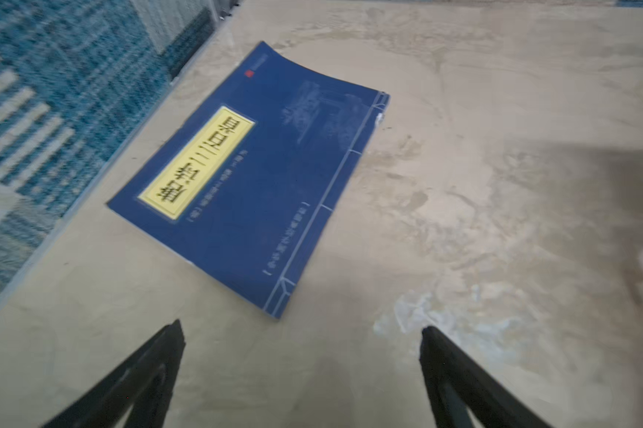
Gripper-frame vertical error to the blue book near (252, 184) (centimeters)? A rough figure will do. Answer: Up: 2 cm
Can you tell how far the blue book near (252, 184) is from the camera (centimeters)? A rough figure will do. Answer: 17 cm
Which direction, left or right, aligns the end effector with the blue book near (252, 184)? Answer: Left
